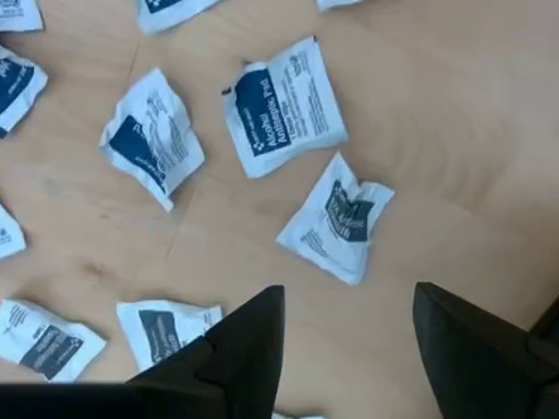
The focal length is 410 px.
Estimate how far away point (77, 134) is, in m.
0.183
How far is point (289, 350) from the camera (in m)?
0.228
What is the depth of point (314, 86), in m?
0.173
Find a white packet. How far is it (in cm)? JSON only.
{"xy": [279, 102], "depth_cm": 17.7}
